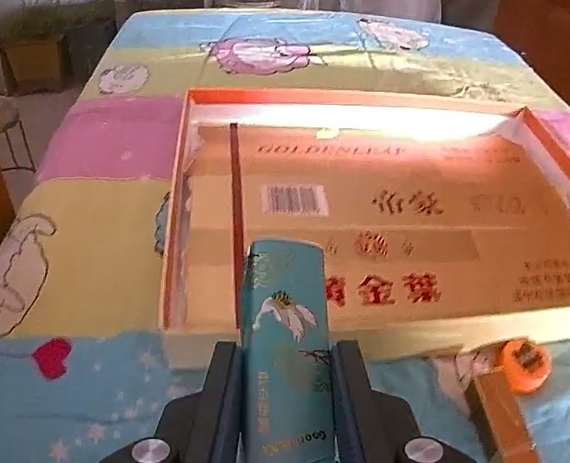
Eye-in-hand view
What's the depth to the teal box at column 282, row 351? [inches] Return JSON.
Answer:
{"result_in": 4.7}
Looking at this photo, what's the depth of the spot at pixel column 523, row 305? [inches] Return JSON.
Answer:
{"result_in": 10.8}
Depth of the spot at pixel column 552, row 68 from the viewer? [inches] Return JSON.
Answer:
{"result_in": 34.1}
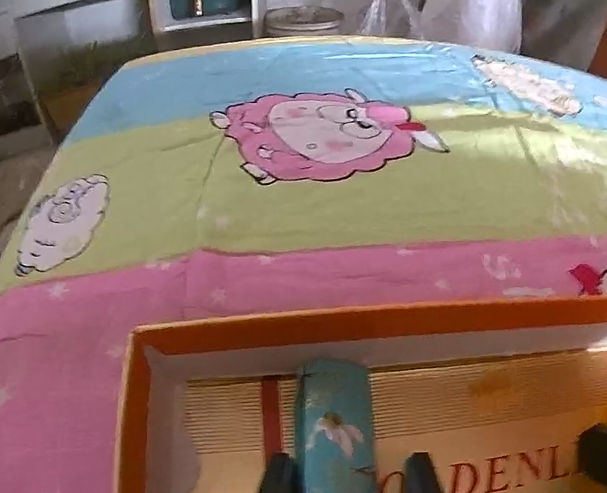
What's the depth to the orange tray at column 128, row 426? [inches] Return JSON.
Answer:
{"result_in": 4.0}
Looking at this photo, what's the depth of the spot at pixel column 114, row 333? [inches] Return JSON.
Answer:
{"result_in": 6.2}
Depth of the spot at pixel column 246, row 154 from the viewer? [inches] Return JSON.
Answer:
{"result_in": 9.4}
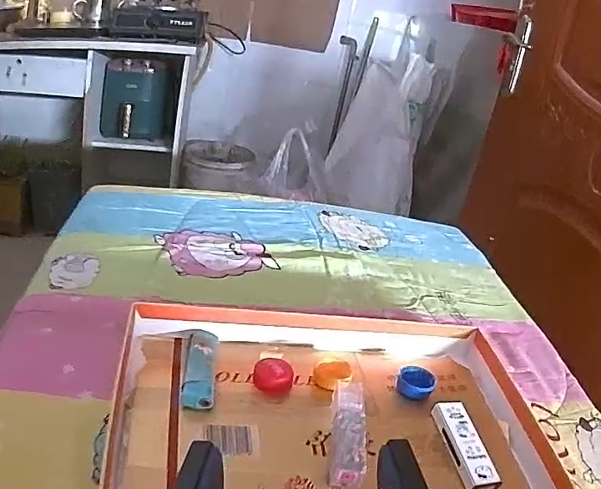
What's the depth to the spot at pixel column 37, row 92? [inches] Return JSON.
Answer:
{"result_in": 60.4}
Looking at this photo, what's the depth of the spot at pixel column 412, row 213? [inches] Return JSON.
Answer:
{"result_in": 69.7}
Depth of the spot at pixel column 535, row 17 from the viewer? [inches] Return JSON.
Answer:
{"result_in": 37.5}
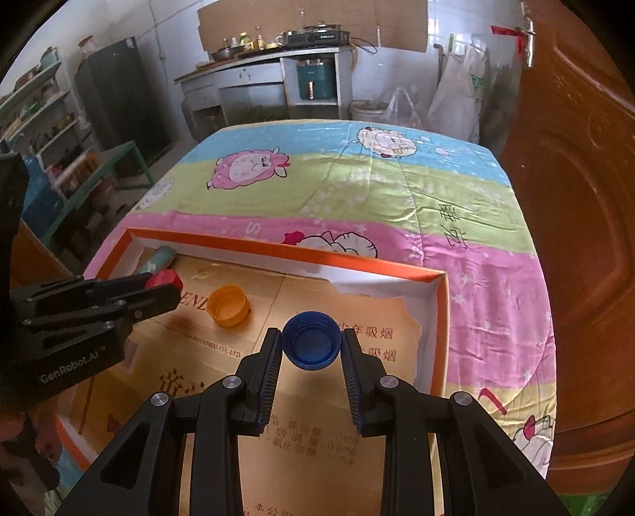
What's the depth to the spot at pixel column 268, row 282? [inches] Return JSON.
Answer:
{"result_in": 7.3}
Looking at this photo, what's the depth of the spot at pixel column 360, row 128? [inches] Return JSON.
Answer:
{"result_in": 13.5}
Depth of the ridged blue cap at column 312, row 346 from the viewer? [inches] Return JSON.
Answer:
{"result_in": 4.7}
